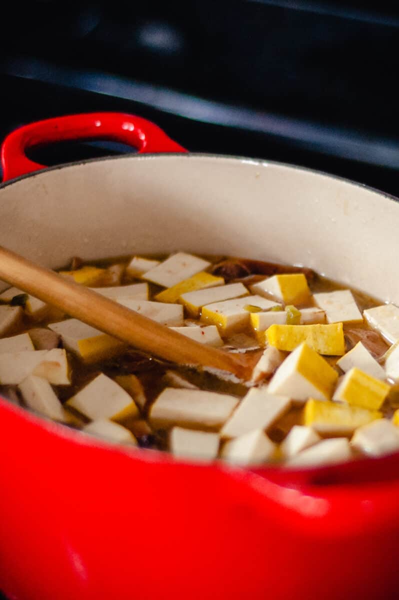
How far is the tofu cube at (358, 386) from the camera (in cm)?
74.9
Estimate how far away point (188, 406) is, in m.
0.739
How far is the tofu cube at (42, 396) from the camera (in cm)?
74.1
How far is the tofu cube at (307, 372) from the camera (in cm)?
74.6
